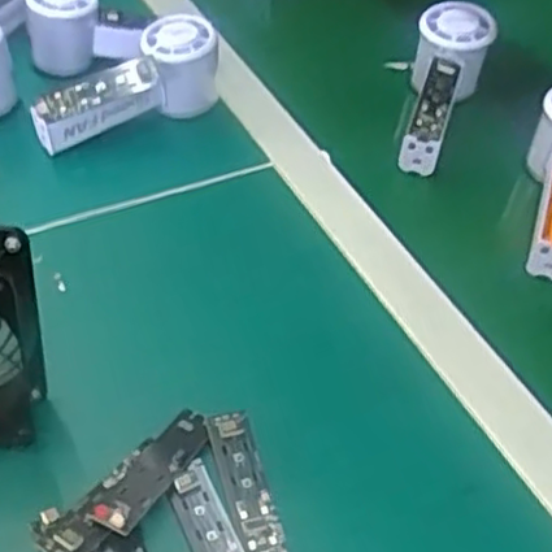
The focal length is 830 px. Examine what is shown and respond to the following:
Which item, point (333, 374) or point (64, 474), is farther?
point (333, 374)

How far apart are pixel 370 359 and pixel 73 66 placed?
0.385 meters

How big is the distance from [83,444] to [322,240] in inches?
8.95

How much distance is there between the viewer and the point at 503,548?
1.398 feet

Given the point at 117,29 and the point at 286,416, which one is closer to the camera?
the point at 286,416

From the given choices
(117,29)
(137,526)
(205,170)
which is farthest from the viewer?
(117,29)

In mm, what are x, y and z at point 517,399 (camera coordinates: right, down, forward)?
(140, 73, 503)

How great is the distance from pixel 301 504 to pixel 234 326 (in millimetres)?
130

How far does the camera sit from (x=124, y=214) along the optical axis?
0.585 metres

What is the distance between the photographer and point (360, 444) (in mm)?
474

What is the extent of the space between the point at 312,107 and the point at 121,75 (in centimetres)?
82.1

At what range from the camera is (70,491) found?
1.382 ft

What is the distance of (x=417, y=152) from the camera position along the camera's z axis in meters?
0.636

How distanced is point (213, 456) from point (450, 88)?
0.365m

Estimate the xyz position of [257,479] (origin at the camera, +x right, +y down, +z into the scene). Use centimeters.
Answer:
(-0.9, 10.8, 43.6)

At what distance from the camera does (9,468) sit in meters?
0.433

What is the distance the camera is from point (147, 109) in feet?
2.133

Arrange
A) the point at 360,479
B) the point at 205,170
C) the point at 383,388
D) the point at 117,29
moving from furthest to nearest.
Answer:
the point at 117,29
the point at 205,170
the point at 383,388
the point at 360,479

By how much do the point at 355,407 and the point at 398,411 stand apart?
0.025 metres

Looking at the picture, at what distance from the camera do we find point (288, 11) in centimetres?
130.5

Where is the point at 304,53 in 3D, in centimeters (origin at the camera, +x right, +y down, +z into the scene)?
(4.2, -34.9, 135.3)

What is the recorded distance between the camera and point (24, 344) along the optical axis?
0.408 metres

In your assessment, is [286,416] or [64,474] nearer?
[64,474]
